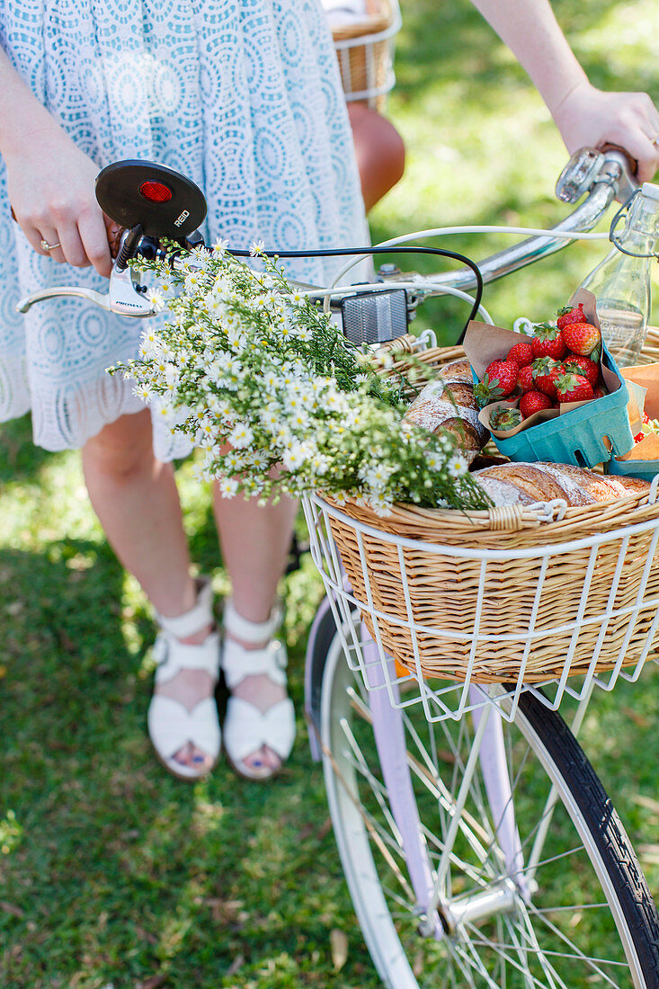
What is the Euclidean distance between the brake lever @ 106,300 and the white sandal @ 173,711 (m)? 0.782
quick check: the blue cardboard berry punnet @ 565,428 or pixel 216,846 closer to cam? blue cardboard berry punnet @ 565,428
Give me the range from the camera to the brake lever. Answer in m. 0.931
